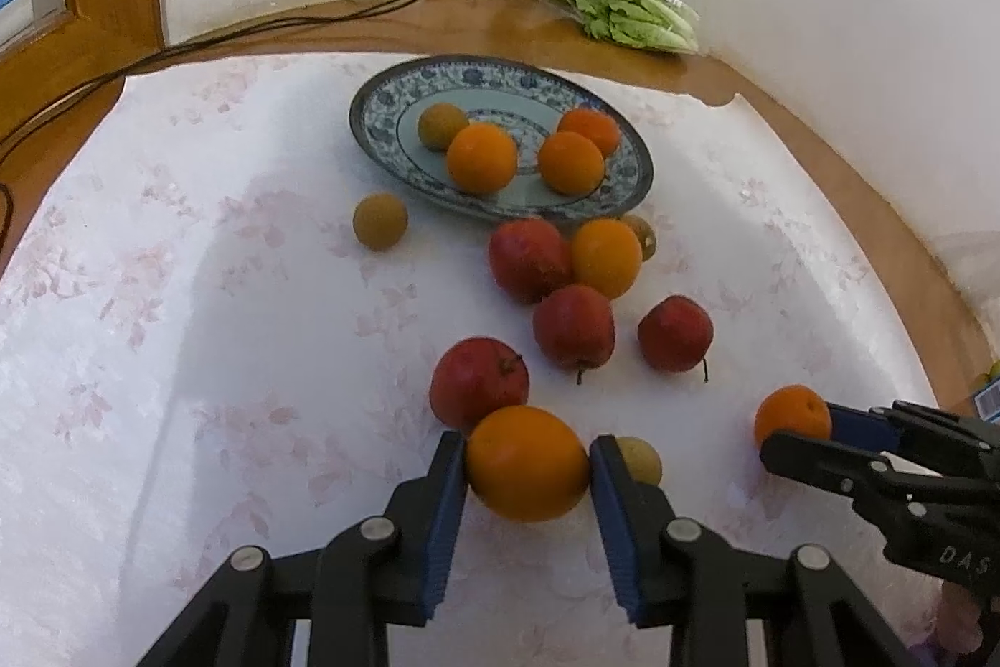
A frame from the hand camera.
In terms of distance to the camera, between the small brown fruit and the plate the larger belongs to the plate.
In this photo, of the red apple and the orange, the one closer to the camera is the orange.
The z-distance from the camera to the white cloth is 4.7in.
